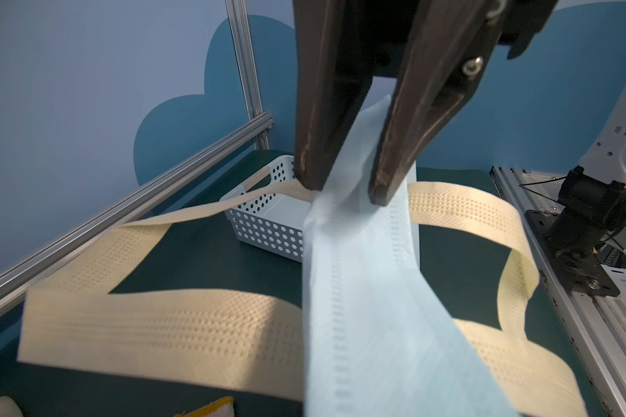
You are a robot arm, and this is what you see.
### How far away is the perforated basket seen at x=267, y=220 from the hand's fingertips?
11.4 inches

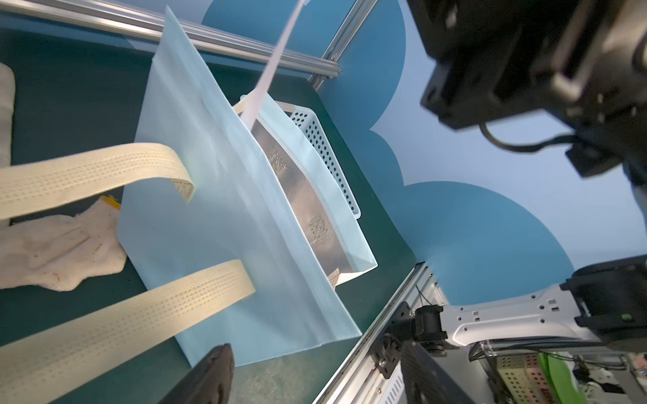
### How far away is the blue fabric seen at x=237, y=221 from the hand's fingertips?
3.2 inches

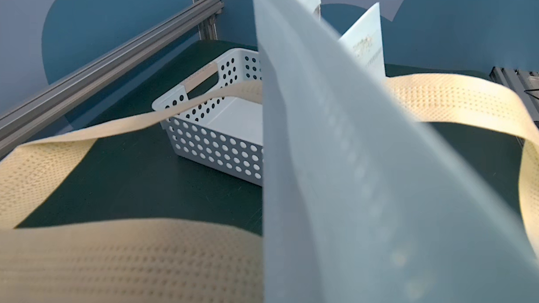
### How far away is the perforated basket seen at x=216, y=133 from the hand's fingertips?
11.7 inches

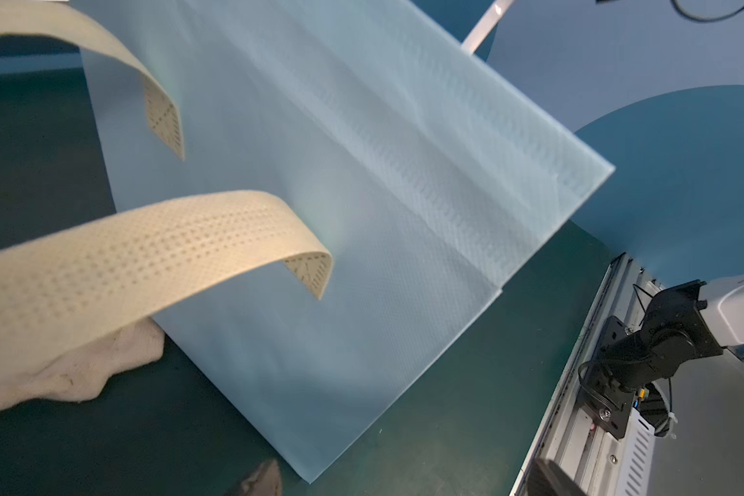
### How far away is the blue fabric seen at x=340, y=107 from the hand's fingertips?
3.9 inches

